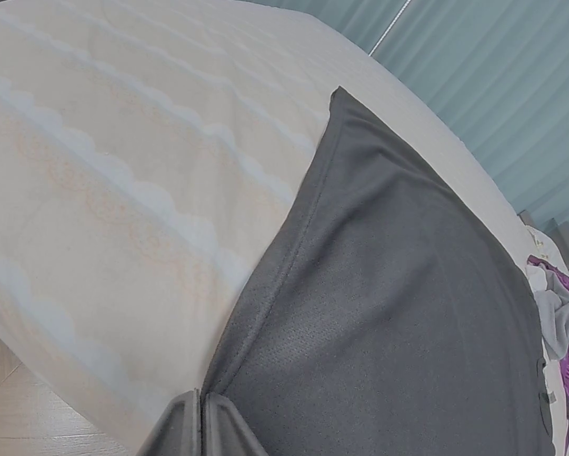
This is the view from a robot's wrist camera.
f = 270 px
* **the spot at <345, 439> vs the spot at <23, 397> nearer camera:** the spot at <345, 439>
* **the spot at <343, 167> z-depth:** 10 inches
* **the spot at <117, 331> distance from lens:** 4 inches
